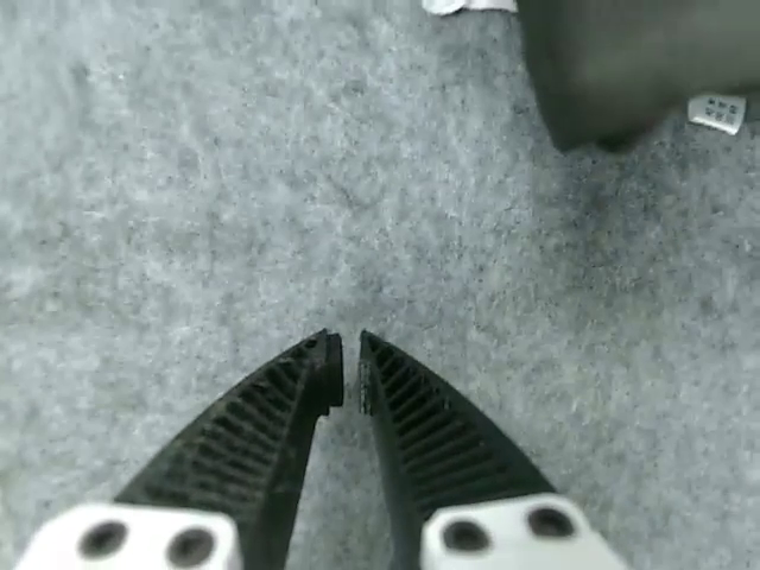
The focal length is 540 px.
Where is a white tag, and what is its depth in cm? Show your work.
Location: (719, 114)
Edge pixels: (686, 112), (744, 116)
Size in the image = sqrt((744 - 686)**2 + (116 - 112)**2) = 58 px
Actual size ~ 1.6 cm
Depth = focal length * actual size / size in the image = 540 * 1.6 / 58 = 14.9 cm
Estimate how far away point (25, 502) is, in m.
0.13
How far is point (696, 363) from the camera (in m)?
0.15
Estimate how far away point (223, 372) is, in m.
0.13
